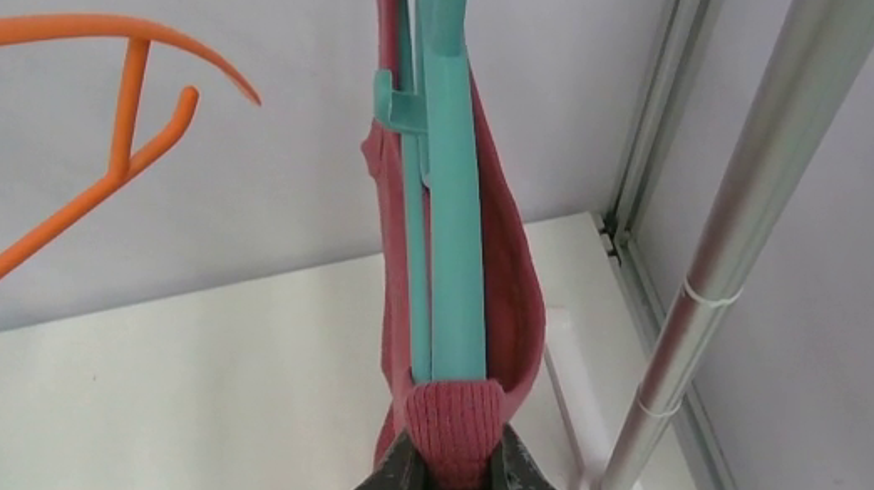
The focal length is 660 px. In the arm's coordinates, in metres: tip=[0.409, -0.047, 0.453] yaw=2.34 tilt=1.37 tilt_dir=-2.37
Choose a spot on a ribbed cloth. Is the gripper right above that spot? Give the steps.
Ribbed cloth: at (454, 422)
Going straight down, the gripper lands at: (462, 433)
Gap right in the picture ≈ -0.001 m
Gap up in the picture ≈ -0.009 m
Picture right, in the arm's axes = (cos(yaw), sin(yaw)) = (cos(2.34), sin(2.34)) = (-0.696, 0.718)
Picture up, in the arm's axes = (-sin(yaw), cos(yaw)) = (-0.718, -0.696)
Move = gap right · picture right + gap up · picture up = -0.001 · (-0.696, 0.718) + (-0.009) · (-0.718, -0.696) = (0.007, 0.006) m
Goal = tip + move = (0.409, -0.047) + (0.007, 0.006) = (0.416, -0.041) m
Length of the move = √(0.007² + 0.006²) = 0.009 m
Lined up (within 0.02 m)? 0.009 < 0.02, so yes
